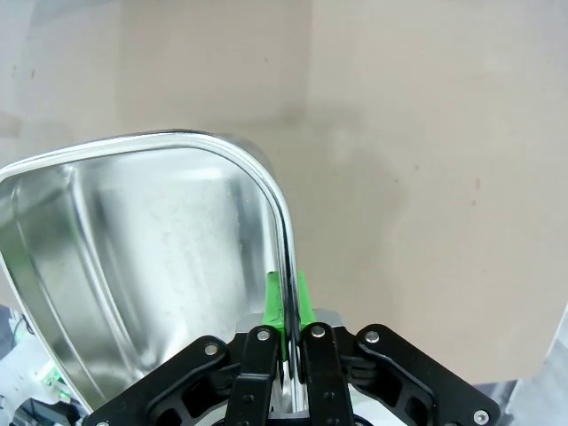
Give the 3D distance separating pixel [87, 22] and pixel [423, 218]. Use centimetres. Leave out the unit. 48.9
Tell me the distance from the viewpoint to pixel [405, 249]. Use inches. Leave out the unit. 13.6
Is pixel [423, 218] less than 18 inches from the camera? yes
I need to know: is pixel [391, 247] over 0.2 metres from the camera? yes
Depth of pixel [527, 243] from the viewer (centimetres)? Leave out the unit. 32.8
